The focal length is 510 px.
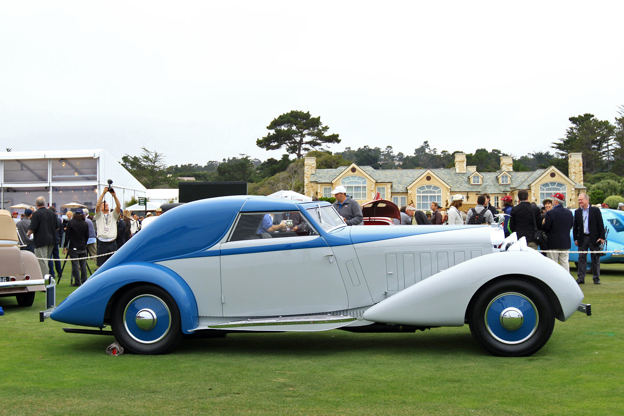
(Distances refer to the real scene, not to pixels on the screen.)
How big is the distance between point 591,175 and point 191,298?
7856cm

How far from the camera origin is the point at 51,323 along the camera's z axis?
7444 mm

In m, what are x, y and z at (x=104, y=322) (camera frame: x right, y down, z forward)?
(-2.27, 1.26, 5.63)

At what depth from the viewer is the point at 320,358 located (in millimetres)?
5303

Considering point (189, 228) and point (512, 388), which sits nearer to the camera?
point (512, 388)

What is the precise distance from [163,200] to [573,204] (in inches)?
1697

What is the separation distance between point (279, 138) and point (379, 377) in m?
76.2

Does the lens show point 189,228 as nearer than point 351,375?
No

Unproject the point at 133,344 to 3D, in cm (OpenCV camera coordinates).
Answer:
(-192, 146, 550)

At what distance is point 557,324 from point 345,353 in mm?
2956

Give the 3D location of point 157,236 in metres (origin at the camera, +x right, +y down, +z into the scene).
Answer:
(-1.70, 0.31, 5.67)

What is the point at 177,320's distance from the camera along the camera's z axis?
17.9 feet

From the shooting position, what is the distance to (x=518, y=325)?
5.08 meters

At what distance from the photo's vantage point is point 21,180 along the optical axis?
1200 inches

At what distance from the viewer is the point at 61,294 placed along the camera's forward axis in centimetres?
1047

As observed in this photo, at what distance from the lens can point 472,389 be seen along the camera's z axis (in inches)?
162

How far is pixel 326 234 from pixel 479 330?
5.94 feet

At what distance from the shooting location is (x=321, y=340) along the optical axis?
6225 mm

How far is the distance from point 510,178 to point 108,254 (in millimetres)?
56473

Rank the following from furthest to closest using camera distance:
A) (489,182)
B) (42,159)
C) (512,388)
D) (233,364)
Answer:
(489,182) → (42,159) → (233,364) → (512,388)

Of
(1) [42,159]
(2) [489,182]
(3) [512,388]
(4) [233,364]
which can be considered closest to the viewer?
(3) [512,388]

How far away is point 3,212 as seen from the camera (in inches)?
361

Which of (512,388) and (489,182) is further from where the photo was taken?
(489,182)
